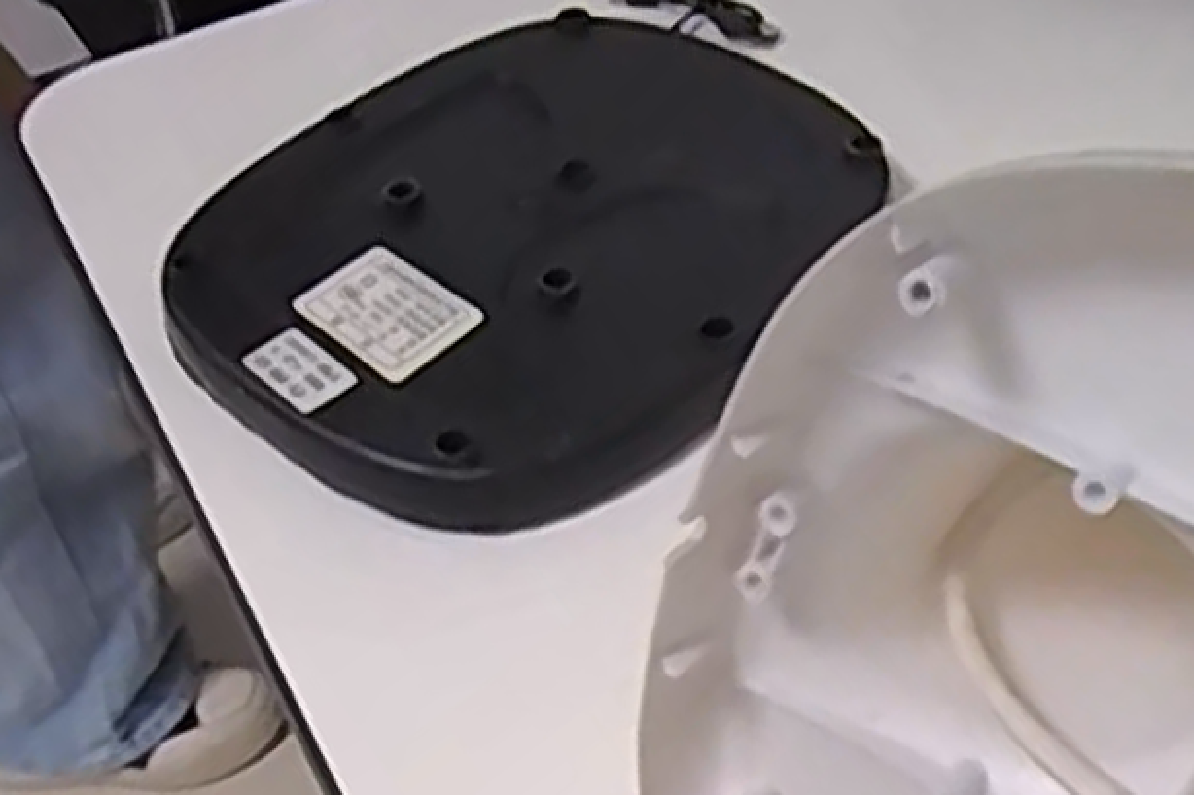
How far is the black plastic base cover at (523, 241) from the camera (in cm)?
45.9
